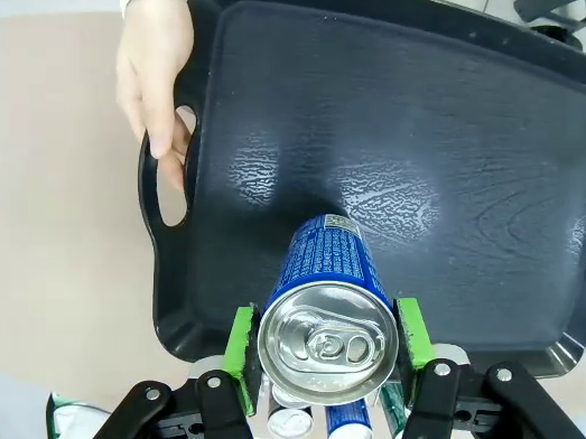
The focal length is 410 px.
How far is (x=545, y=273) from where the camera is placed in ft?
1.039

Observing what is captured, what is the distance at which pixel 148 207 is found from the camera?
0.872 ft

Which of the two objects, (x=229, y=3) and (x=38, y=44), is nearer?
(x=229, y=3)

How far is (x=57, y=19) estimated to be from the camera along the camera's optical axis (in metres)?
0.431

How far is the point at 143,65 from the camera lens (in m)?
0.227

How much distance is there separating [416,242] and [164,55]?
22.7 cm

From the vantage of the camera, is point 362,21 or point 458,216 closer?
point 362,21

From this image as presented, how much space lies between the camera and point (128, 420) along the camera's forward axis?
98mm

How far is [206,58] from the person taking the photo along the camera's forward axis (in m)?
0.272

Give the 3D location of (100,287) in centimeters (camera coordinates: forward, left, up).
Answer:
(51.9, 26.9, -9.5)

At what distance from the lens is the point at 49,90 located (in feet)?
1.486

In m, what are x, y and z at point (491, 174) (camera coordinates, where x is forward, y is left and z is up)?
(0.295, -0.158, 0.036)

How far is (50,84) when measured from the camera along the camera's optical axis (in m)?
0.451

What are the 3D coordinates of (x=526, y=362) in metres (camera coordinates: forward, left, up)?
(0.322, -0.219, -0.135)

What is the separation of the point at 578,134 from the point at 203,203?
323mm

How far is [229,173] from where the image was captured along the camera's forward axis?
297 millimetres

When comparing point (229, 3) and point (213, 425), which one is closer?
point (213, 425)

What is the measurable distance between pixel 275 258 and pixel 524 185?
214mm

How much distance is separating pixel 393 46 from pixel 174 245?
22.1 cm

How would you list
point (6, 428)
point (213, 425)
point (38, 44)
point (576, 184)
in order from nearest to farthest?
point (213, 425) < point (576, 184) < point (38, 44) < point (6, 428)

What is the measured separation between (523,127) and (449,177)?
0.258ft

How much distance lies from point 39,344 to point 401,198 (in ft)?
1.934

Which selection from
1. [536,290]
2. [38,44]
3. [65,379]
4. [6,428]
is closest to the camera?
[536,290]
